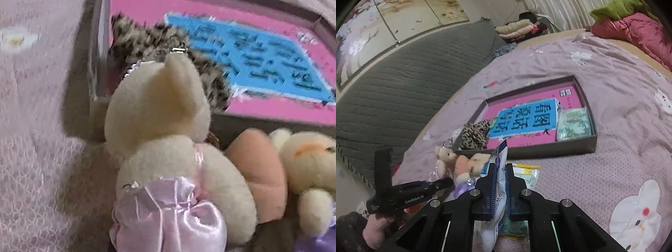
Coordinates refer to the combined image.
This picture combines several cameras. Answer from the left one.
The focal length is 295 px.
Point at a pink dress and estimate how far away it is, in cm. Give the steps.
Location: (171, 188)
Edge pixels: (114, 246), (225, 225)
Apparent size = √((225 − 114)² + (246 − 225)²) = 113 px
Real size ≈ 3.5 cm
Distance = focal length × real size / apparent size = 295 × 3.5 / 113 = 9.1 cm
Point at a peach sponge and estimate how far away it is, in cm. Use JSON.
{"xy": [260, 178], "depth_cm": 12.7}
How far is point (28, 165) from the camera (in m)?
0.141
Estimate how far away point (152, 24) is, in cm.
26.2
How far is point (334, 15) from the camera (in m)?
0.410
